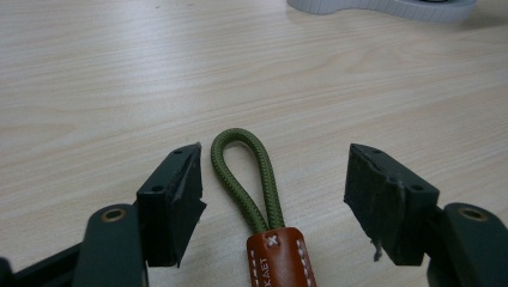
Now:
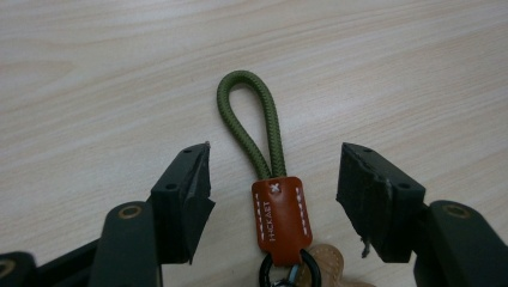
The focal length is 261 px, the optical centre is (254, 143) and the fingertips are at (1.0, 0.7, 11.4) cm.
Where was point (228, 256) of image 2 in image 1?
out of view
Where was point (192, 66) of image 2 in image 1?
[187, 127]
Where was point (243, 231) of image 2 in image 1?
out of view
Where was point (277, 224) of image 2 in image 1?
[277, 285]
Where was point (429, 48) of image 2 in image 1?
[413, 111]
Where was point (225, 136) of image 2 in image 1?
[218, 191]
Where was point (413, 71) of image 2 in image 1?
[403, 130]
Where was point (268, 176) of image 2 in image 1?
[265, 229]
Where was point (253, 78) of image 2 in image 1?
[247, 134]
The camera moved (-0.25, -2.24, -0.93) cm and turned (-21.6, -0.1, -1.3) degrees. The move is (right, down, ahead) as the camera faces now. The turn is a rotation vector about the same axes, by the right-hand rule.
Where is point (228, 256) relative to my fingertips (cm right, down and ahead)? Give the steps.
Same point in image 1: out of view, so can't triangulate
Estimated depth ≈ 12.2 cm
Right of the camera = (x - centre x) * depth / focal length = (228 - 254) * 12.2 / 261 = -1.2 cm
Down from the camera = (y - centre y) * depth / focal length = (256 - 143) * 12.2 / 261 = 5.3 cm
Offset = (right, down, depth) - fingertips = (-1.2, 5.3, 12.2) - (1.0, 0.7, 11.4) = (-2.2, 4.6, 0.8) cm
Between the fingers? no
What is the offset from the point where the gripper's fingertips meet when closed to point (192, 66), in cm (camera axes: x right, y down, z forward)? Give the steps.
Same point in image 1: (187, 127)
Lens distortion: small
With the camera's turn undone = (187, 127) rotated by (21.6, 0.1, 1.3) degrees = (182, 19)
Shift in y = 19 - 66 = -47 px
Pixels from centre = 19 - 143 = -124 px
Depth = (focal length * move down - pixels from centre * move ahead) / shift = (261 * (-2.24) - (-124) * (-0.93)) / (-47) = (-584.64 - 115.32) / (-47) = -699.96 / (-47) = 14.9 cm
Right of the camera = (x - centre x) * depth / focal length = (192 - 254) * 14.9 / 261 = -3.5 cm
Down from the camera = (y - centre y) * depth / focal length = (66 - 143) * 14.9 / 261 = -4.4 cm
Offset = (right, down, depth) - fingertips = (-3.5, -4.4, 14.9) - (1.0, 0.7, 11.4) = (-4.5, -5.1, 3.5) cm
Between the fingers? no
